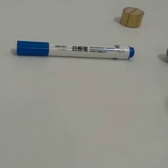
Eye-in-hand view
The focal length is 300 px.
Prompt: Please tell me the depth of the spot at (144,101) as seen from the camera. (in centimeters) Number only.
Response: 32.4

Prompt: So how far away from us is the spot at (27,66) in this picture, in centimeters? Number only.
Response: 34.7

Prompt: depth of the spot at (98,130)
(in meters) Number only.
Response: 0.275

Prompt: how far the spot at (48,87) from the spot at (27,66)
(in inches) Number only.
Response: 1.8

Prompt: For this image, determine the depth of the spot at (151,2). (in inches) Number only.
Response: 23.5

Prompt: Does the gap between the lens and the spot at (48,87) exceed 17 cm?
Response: Yep

